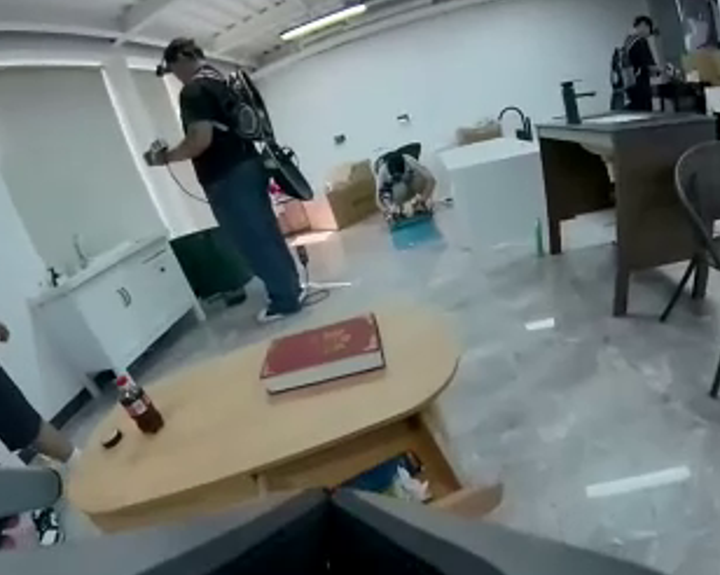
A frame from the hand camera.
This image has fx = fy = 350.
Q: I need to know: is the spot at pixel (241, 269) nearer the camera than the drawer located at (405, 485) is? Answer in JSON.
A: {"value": false}
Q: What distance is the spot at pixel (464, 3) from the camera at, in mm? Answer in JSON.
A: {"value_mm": 4115}
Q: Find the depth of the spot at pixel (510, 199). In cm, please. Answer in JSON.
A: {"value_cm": 226.0}
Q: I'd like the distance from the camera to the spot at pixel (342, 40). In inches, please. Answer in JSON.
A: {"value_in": 180.2}
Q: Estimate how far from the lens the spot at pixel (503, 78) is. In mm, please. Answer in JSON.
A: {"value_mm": 4449}
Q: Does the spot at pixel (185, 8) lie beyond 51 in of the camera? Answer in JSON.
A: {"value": true}
